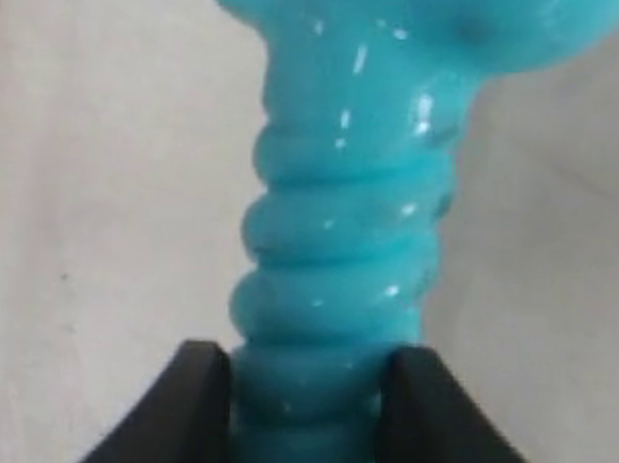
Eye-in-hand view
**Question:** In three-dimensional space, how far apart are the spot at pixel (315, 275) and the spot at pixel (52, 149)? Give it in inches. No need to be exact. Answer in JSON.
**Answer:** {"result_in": 2}

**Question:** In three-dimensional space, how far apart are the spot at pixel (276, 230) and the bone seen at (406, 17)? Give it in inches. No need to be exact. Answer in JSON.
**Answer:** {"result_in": 1}

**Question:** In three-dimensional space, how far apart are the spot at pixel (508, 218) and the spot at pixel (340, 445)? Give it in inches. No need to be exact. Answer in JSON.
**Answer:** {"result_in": 2}

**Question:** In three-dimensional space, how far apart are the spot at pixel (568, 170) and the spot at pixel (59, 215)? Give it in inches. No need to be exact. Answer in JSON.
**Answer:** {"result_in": 3}

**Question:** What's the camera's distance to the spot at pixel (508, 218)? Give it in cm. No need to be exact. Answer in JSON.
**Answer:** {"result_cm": 15}

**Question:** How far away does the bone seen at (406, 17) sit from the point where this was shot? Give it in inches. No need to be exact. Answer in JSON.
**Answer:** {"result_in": 4}

